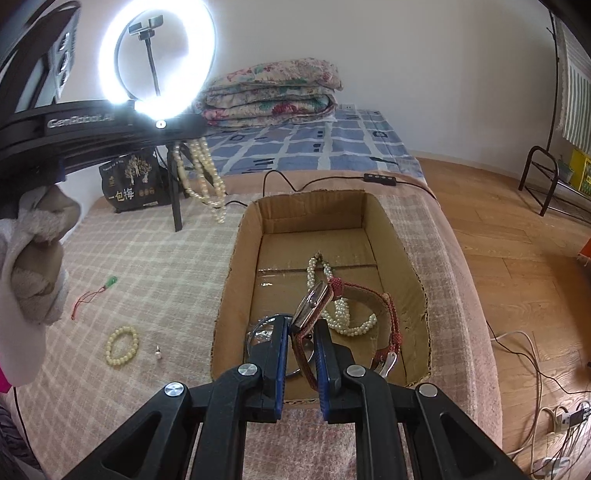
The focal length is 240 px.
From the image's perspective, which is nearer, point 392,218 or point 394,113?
point 392,218

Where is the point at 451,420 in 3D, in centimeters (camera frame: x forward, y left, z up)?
(4.2, -4.5, -5.0)

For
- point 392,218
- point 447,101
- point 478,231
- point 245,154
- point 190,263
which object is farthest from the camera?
point 447,101

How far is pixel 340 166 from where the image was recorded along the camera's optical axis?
57.8 cm

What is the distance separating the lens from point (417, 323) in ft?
0.594

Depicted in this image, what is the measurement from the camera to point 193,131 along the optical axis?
0.141 meters

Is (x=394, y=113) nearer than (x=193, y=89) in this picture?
No

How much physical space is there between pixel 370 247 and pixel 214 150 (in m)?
0.752

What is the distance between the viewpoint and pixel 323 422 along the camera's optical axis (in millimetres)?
160

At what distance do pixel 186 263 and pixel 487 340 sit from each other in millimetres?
430

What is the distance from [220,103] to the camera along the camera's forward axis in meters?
0.970

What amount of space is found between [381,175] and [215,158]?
54.3 centimetres

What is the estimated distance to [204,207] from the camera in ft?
1.524

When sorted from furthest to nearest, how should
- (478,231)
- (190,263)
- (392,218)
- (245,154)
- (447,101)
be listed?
1. (447,101)
2. (478,231)
3. (245,154)
4. (392,218)
5. (190,263)

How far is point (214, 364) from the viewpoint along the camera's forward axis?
15.5cm

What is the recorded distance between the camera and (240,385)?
0.208 feet

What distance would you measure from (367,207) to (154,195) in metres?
0.467

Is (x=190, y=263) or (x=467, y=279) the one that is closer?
(x=467, y=279)

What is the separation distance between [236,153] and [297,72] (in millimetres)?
469

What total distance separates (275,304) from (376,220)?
0.164 meters

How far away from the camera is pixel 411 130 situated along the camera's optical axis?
133.1cm

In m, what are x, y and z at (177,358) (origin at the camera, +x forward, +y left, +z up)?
(0.218, 0.133, -0.128)

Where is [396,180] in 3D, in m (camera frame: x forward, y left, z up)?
(0.459, -0.209, 0.127)
